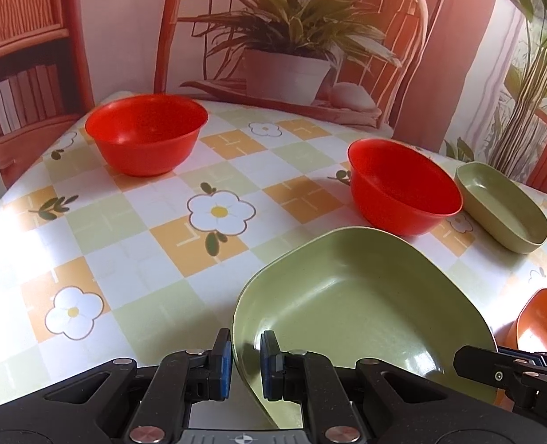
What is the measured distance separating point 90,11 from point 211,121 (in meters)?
0.273

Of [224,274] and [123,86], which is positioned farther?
[123,86]

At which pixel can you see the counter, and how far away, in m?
[29, 243], 0.216 m

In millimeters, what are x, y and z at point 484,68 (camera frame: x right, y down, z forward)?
(401, -300, 485)

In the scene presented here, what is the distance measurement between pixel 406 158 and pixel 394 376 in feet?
0.951

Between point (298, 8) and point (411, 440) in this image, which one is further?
point (298, 8)

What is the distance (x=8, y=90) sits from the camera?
1.290ft

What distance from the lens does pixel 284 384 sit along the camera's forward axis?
0.319 feet

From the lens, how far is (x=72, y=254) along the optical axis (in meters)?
0.216

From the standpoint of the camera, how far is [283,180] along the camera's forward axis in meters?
0.327

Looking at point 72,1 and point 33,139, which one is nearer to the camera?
point 72,1

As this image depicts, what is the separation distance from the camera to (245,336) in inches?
5.88

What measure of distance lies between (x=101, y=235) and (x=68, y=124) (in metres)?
0.400

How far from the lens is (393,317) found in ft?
0.642

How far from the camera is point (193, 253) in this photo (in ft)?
0.785

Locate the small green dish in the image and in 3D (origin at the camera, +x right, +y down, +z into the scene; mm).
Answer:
(504, 207), at (329, -30, 388)

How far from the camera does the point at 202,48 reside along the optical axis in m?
0.461

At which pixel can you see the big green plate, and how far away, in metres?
(362, 313), 0.193 metres

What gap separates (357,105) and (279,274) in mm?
470

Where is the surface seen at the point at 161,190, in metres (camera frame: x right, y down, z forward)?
(-0.100, -0.030, 0.287)
